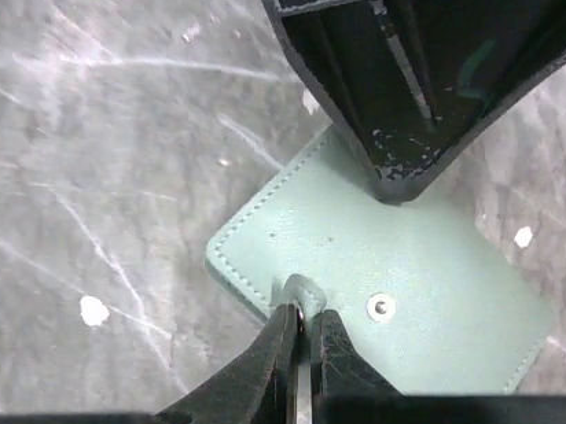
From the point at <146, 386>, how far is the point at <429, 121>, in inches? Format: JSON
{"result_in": 5.2}
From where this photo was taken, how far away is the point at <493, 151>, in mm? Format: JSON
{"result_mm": 198}
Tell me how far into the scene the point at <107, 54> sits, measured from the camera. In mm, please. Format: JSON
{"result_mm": 192}
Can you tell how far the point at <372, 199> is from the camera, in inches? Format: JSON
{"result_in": 7.1}
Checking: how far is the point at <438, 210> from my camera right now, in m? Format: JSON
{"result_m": 0.185}
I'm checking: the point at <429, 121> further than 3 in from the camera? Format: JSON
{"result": true}
